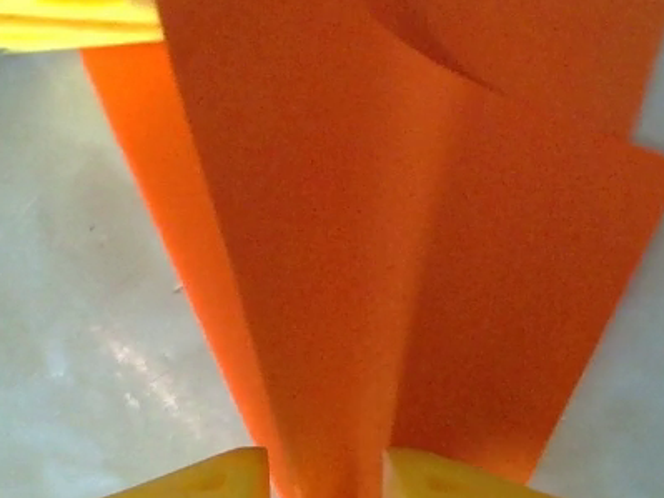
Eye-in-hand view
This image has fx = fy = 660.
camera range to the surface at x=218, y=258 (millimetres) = 103
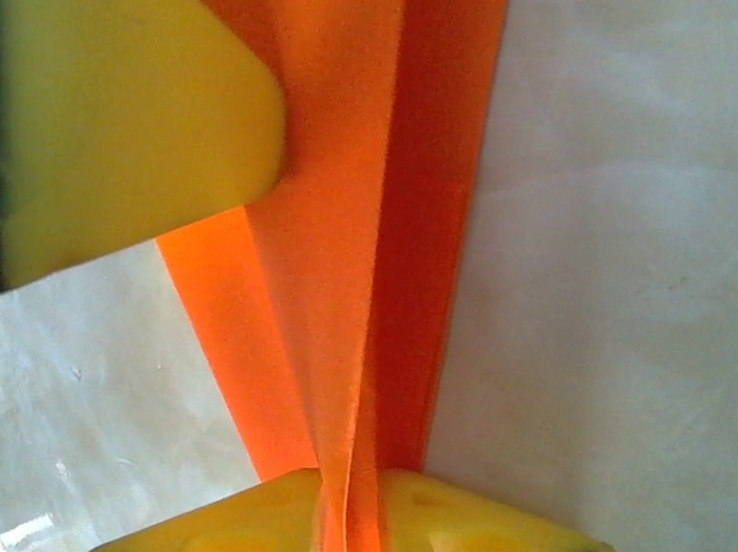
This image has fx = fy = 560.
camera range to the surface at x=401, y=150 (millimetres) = 80
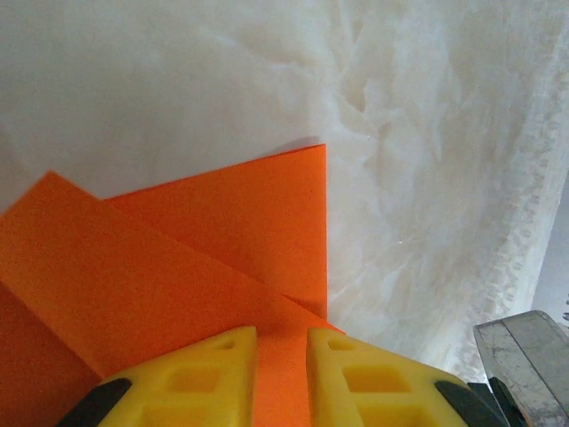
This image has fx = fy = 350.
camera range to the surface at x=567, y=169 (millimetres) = 483
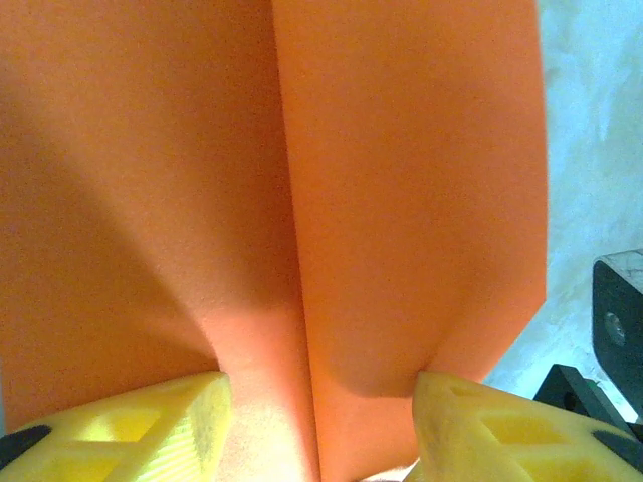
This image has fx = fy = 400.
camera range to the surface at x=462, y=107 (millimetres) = 91
